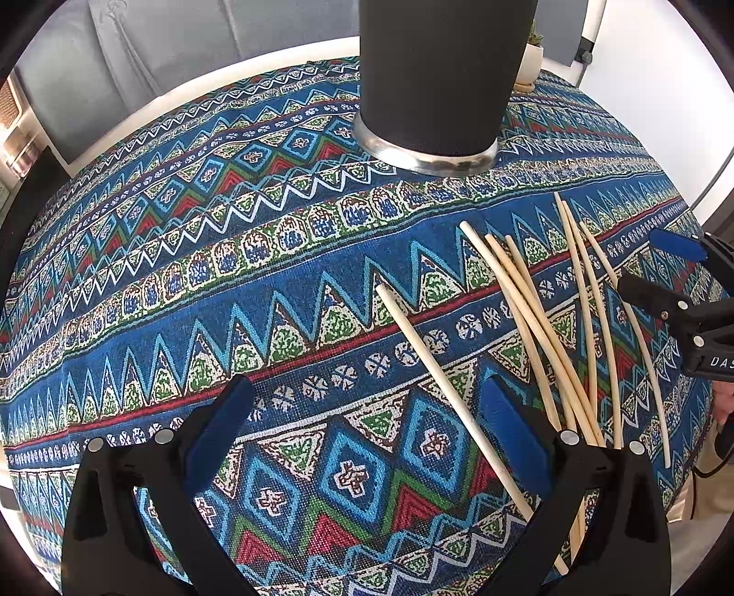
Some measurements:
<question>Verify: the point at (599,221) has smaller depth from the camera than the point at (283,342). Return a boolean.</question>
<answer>false</answer>
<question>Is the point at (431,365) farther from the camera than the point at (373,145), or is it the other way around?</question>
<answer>the point at (373,145)</answer>
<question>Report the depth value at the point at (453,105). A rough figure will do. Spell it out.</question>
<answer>thirteen centimetres</answer>
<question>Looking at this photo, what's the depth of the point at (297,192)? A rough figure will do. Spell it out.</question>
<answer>sixteen centimetres</answer>
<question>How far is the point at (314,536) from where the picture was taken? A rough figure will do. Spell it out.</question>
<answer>nine centimetres</answer>
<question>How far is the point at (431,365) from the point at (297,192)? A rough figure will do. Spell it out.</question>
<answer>twelve centimetres</answer>
